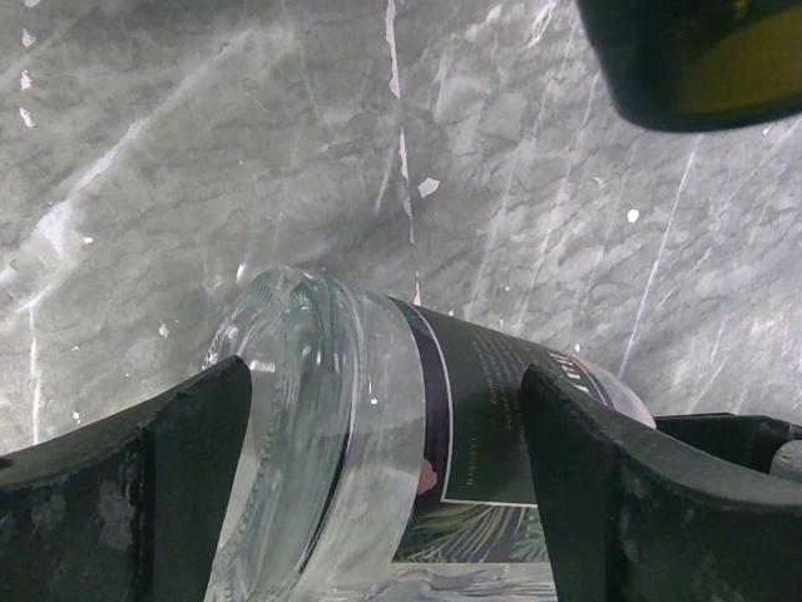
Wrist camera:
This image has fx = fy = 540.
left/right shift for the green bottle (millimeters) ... 30 right
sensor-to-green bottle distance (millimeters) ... 41
